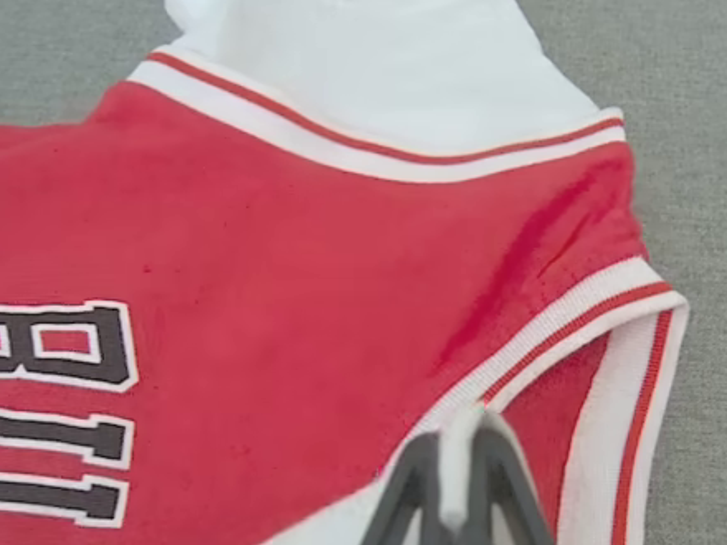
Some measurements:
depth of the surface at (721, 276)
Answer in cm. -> 23.1 cm.
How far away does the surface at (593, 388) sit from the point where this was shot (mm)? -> 207 mm.
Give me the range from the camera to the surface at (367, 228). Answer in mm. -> 241 mm.
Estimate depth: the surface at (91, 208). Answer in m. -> 0.254 m.
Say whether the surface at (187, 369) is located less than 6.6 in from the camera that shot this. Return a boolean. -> False
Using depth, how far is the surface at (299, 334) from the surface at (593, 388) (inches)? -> 3.2 in.
